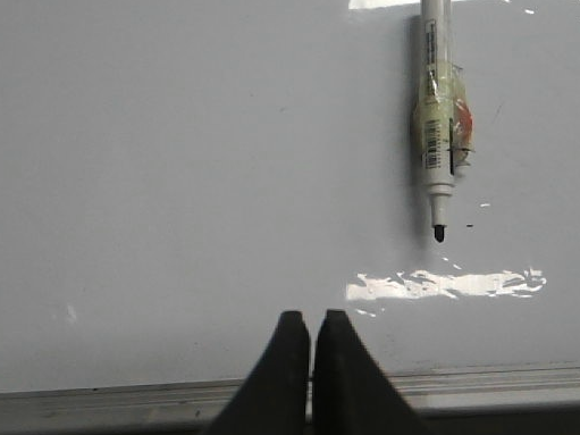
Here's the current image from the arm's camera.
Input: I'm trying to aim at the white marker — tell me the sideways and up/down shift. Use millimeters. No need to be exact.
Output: right by 62; up by 14
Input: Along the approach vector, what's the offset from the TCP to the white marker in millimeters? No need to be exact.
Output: 164
